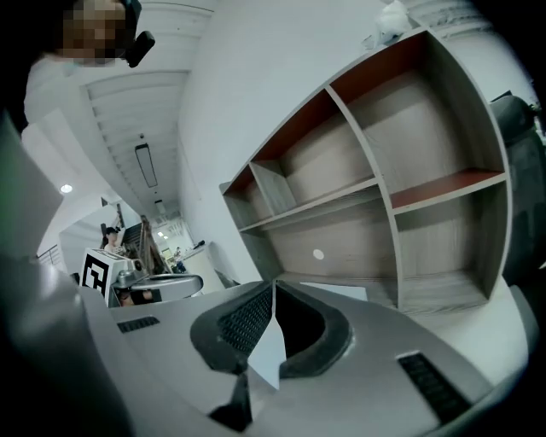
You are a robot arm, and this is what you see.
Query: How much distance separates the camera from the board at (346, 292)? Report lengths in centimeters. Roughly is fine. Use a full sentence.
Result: Measured from the camera, the board at (346, 292) is 32 cm away.
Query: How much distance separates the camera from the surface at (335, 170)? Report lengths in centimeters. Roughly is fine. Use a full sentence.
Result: Measured from the camera, the surface at (335, 170) is 36 cm away.
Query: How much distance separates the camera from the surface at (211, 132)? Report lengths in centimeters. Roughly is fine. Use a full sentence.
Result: Measured from the camera, the surface at (211, 132) is 82 cm away.
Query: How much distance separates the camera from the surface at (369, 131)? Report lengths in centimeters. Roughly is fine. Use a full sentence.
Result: Measured from the camera, the surface at (369, 131) is 25 cm away.
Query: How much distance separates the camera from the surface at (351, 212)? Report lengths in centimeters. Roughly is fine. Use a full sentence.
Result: Measured from the camera, the surface at (351, 212) is 37 cm away.
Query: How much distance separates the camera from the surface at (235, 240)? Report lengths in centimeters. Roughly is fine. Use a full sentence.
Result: Measured from the camera, the surface at (235, 240) is 114 cm away.
